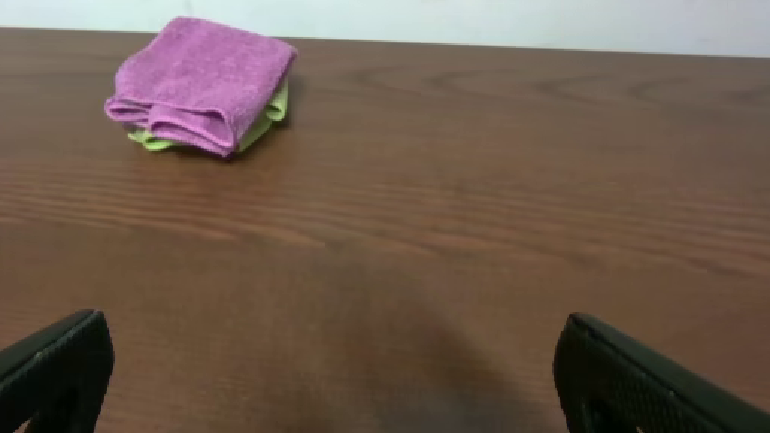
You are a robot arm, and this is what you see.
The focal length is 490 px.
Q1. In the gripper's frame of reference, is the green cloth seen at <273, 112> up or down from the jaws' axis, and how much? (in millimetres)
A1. Go 71 millimetres down.

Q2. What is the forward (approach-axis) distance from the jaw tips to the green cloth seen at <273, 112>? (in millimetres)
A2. About 324 millimetres.

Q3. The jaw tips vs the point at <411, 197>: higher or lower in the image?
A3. The jaw tips are lower in the image.

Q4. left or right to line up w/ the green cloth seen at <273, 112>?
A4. That's left.

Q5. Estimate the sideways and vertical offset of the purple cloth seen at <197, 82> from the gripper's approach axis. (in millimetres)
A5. Shift 108 millimetres left and 42 millimetres down.

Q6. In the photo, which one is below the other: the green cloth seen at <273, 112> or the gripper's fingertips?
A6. In the photo, the gripper's fingertips are below the green cloth seen at <273, 112>.

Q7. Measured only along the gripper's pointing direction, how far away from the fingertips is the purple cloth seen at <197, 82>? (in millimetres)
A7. About 316 millimetres.

